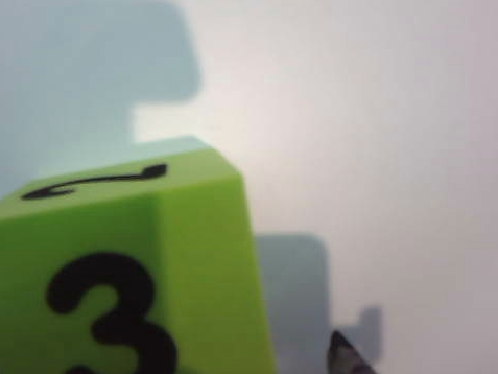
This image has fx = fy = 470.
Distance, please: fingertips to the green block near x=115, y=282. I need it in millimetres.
24 millimetres
